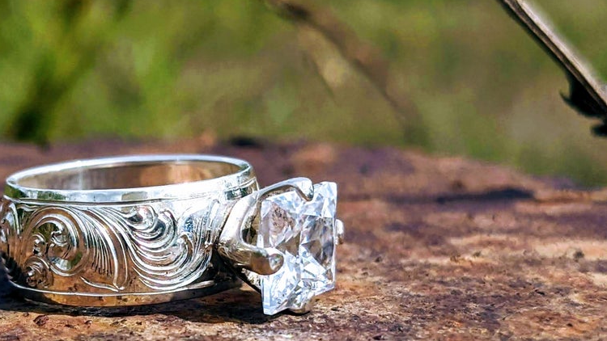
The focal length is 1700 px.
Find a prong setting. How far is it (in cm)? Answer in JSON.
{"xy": [284, 242], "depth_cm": 14.0}
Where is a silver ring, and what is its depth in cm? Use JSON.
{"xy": [166, 231], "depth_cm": 14.3}
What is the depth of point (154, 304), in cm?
14.6
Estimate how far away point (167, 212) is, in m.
0.14
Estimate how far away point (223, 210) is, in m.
0.14
